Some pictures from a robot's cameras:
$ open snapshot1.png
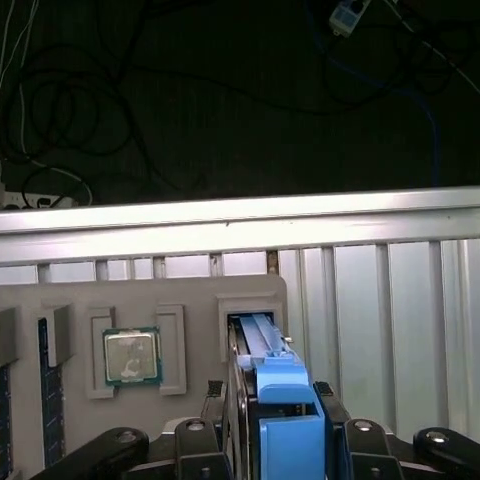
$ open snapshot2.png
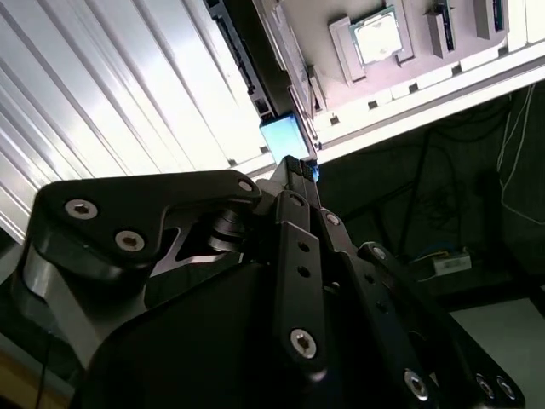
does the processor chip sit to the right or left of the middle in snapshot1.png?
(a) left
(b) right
(a) left
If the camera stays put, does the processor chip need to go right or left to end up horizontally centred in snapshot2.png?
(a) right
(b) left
(b) left
